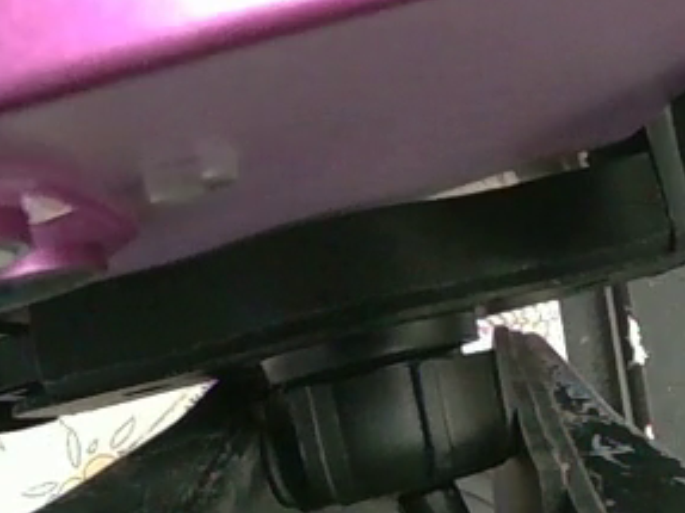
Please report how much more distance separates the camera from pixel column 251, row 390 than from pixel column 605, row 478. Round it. 3cm
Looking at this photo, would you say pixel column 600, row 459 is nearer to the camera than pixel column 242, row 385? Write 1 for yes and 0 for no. 1
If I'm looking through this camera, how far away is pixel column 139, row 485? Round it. 9cm
